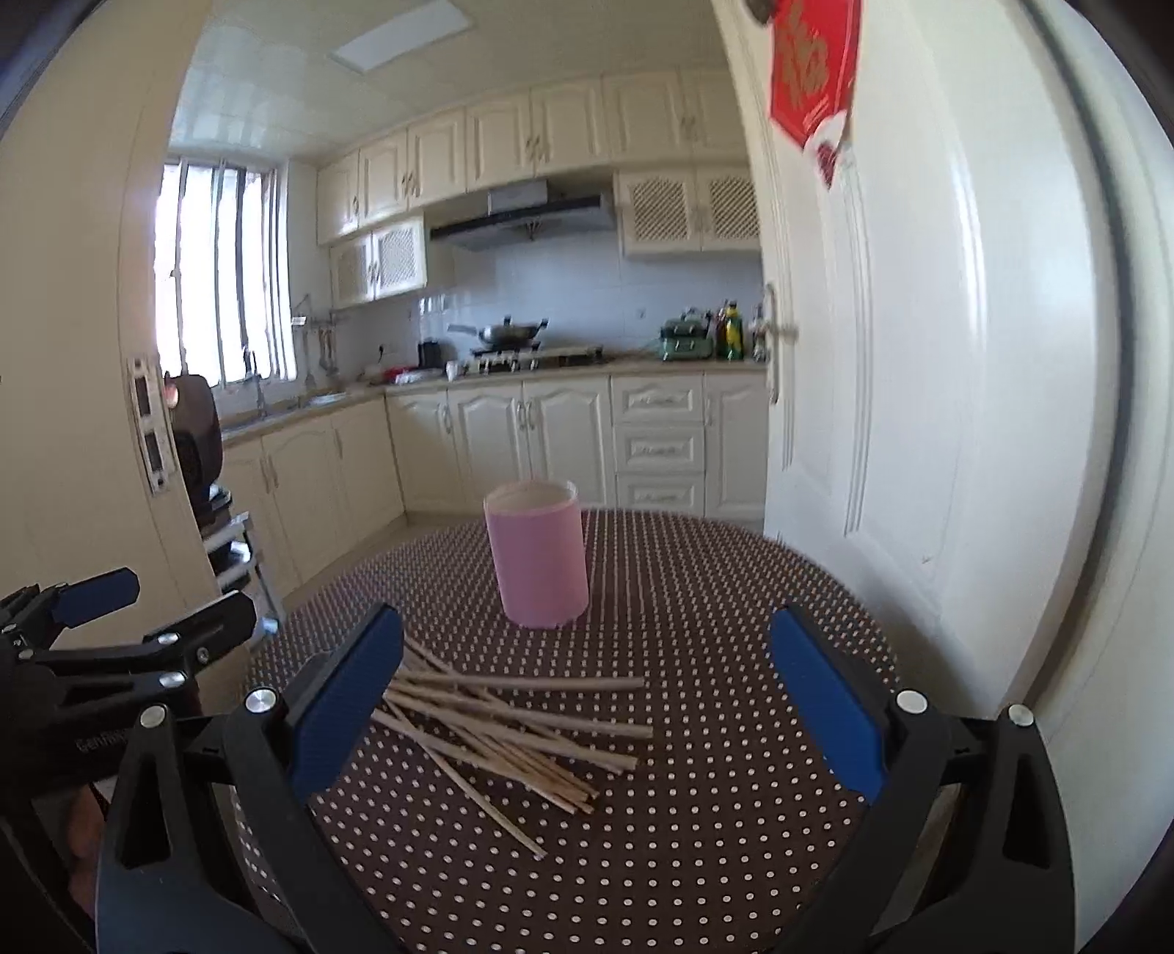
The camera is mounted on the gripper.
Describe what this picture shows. An open gripper with blue pads is over a round, dotted surface with a pink cylindrical container and a pile of thin sticks, in front of cream-coloured cabinets and a stove.
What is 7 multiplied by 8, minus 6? Seven times eight minus six is 50.
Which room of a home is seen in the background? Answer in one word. Kitchen
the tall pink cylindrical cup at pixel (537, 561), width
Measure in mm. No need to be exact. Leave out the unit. 76
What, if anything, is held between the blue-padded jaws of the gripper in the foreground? The gripper's jaws are open and not holding anything.
